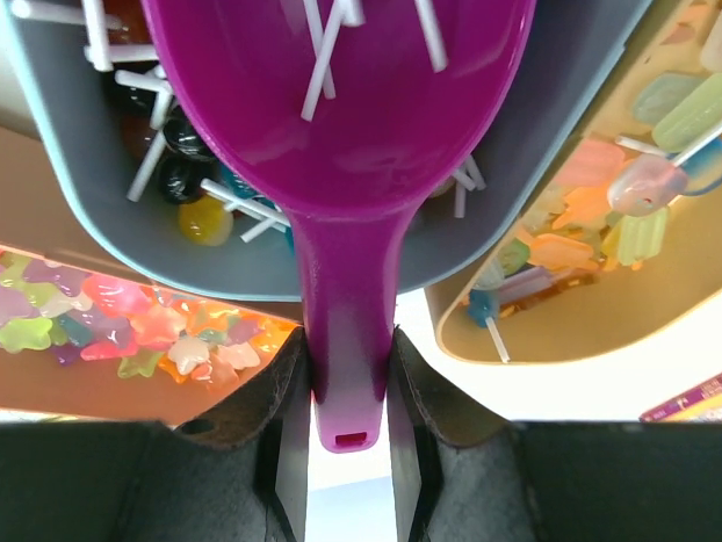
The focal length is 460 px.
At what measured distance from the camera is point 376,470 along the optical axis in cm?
48.7

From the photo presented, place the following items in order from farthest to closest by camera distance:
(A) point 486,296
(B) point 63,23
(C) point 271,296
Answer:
1. (A) point 486,296
2. (C) point 271,296
3. (B) point 63,23

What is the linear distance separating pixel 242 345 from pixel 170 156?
110mm

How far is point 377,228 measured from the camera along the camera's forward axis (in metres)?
0.091

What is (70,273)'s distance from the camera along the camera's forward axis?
141 mm

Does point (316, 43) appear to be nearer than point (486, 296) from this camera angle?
Yes

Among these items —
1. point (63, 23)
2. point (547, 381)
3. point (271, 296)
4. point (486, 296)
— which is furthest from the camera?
point (547, 381)

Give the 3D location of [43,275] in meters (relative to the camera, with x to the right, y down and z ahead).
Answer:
(-0.100, 0.001, 0.140)

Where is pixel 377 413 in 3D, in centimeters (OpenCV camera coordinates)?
(0.5, 4.2, 13.2)

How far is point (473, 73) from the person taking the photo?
82 millimetres

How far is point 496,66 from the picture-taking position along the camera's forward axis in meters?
0.078

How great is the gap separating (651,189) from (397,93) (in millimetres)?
110

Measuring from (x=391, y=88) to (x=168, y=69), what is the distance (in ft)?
0.135

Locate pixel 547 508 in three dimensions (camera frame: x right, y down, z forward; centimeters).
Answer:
(1.3, 1.6, 3.1)

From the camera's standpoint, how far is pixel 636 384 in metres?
0.369

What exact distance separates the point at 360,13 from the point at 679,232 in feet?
0.499

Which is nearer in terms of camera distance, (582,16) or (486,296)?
(582,16)

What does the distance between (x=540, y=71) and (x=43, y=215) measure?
12.2 centimetres

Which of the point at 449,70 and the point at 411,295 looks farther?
the point at 411,295

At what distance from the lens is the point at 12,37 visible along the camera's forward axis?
0.068 meters

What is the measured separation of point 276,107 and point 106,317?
0.118 metres

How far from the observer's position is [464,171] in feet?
0.396

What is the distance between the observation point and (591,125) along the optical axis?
0.314ft
